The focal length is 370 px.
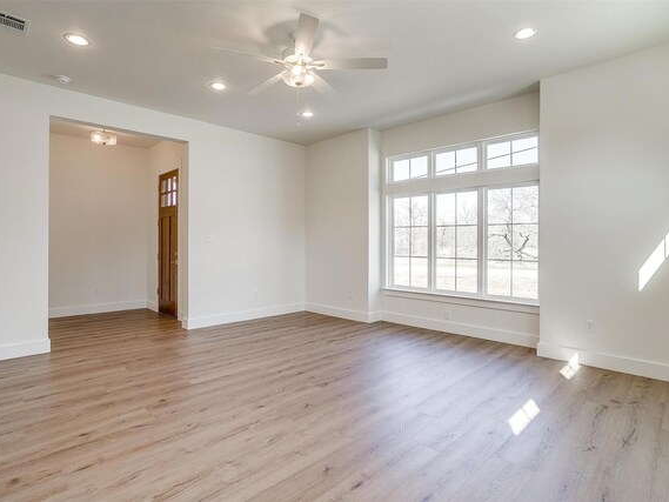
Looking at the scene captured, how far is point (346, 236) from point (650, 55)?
4.16 metres

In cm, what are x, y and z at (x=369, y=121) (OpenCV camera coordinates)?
(52, -190, 549)

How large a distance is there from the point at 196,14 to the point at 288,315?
461cm

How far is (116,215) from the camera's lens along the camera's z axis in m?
6.89

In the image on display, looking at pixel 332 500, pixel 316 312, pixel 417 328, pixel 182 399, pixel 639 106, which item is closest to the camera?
pixel 332 500

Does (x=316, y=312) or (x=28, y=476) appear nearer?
(x=28, y=476)

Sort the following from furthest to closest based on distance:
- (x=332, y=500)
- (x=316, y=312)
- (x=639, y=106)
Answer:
(x=316, y=312) > (x=639, y=106) > (x=332, y=500)

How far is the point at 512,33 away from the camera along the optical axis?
3.13m

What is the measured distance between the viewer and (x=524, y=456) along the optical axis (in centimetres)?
222

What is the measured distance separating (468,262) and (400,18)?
3.24 m

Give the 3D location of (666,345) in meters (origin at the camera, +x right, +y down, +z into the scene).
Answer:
(3.02, 0.86, 3.41)

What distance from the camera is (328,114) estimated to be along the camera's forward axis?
16.9 ft

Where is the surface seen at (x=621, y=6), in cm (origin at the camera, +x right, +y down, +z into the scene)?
(214, -183, 279)

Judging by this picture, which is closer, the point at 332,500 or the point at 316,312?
the point at 332,500

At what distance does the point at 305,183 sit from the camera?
6.90m

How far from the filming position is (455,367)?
12.4 feet

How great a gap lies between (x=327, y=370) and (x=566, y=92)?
379cm

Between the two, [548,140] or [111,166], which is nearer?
[548,140]

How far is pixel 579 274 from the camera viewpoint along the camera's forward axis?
3.86m

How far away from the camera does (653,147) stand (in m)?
3.45

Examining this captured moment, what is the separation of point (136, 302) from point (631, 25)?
7978 millimetres

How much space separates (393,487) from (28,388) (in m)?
3.18

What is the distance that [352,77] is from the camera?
12.9 feet
